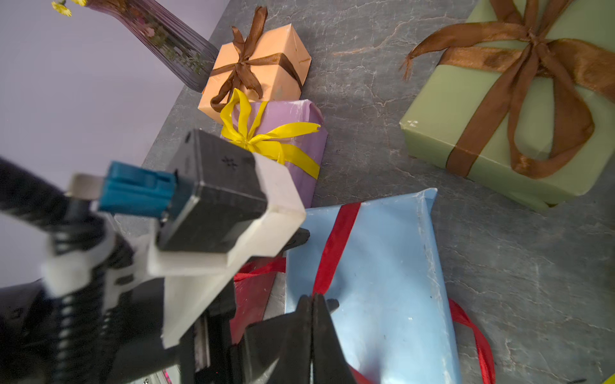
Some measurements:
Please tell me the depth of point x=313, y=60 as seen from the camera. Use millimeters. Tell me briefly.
Roughly 374 mm from the viewpoint.

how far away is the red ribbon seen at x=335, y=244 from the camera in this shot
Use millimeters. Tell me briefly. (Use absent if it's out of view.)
Looks like 194 mm.

